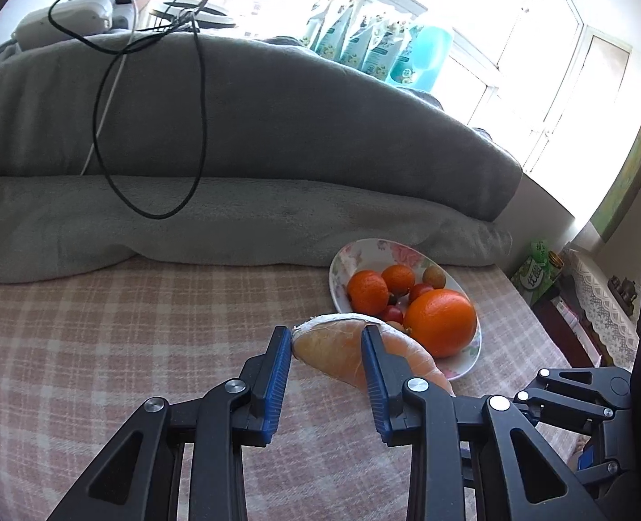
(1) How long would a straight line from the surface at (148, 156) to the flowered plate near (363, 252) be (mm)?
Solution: Straight line: 240 millimetres.
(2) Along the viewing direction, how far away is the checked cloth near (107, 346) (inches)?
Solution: Estimated at 6.0 inches.
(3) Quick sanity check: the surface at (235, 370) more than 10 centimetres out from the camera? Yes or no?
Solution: Yes.
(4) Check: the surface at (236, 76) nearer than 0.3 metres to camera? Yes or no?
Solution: Yes.
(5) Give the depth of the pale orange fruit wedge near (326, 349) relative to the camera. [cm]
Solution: Looks like 12.6 centimetres.
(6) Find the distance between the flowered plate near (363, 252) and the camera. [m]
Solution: 0.299 metres or so.
